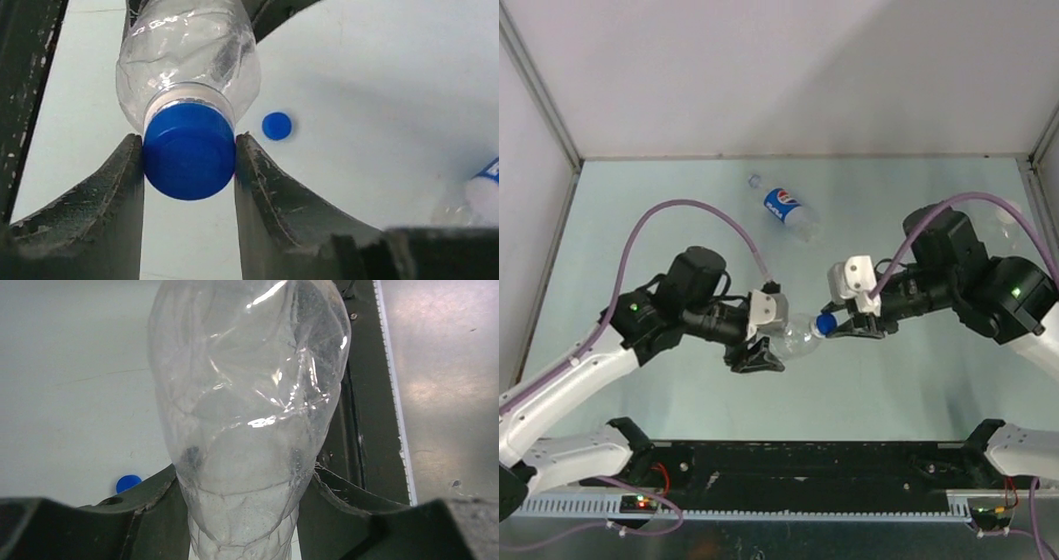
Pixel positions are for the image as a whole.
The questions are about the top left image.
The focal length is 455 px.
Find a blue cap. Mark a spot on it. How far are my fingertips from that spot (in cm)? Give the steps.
Where the fingertips would meet: pixel (190, 143), depth ≈ 14.9 cm
Blue cap: pixel (189, 149), depth ≈ 14.1 cm
Forward = object depth - fingertip depth = 14.1 - 14.9 = -0.8 cm
Right of the fingertips ≈ 0.0 cm
Down from the fingertips ≈ 0.1 cm
Distance = sqrt(forward^2 + right^2 + down^2) = sqrt((-0.8)^2 + 0.0^2 + 0.1^2) = 0.8 cm
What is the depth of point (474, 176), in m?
0.513
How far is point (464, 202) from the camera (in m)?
0.528
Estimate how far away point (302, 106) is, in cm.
50.6
